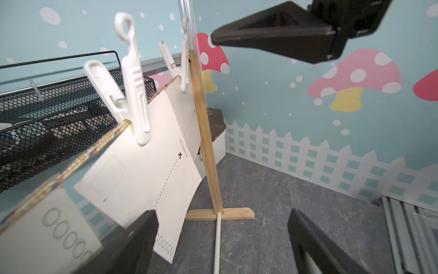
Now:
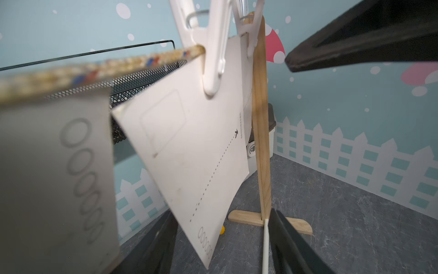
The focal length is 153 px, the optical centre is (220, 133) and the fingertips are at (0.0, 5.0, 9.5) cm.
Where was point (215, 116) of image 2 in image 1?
[152, 154]
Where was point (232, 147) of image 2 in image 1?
[177, 167]
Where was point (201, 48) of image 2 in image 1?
[128, 121]
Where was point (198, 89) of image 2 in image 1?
[132, 145]
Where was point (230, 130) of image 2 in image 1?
[172, 155]
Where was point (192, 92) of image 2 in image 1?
[127, 150]
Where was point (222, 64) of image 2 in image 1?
[147, 125]
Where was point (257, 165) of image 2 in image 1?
[204, 169]
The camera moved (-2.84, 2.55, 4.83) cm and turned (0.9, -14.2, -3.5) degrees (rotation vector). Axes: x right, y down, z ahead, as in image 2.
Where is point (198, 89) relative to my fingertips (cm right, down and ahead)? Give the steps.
In image 1: (132, 145)
Lens distortion: small, but non-square pixels can throw off triangulation
Estimated depth ≈ 8.4 cm
Right of the camera ≈ -1.2 cm
Down from the camera ≈ -2.2 cm
From the fingertips = (right, down, depth) - fingertips = (-1.2, -2.2, 8.4) - (0.0, 5.0, 9.5) = (-1.2, -7.2, -1.1) cm
Between the fingers? no
